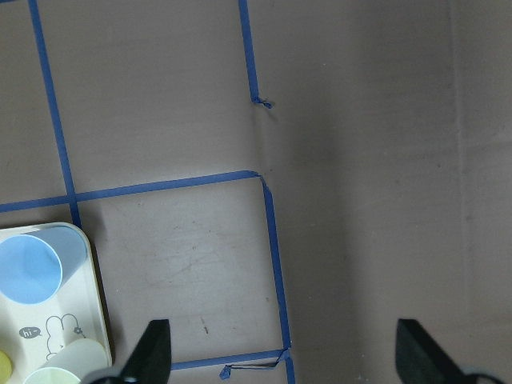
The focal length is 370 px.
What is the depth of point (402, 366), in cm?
14.0
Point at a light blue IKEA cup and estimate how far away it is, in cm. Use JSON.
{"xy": [40, 260], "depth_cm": 45.4}
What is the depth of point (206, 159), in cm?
45.3
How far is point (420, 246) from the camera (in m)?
0.469
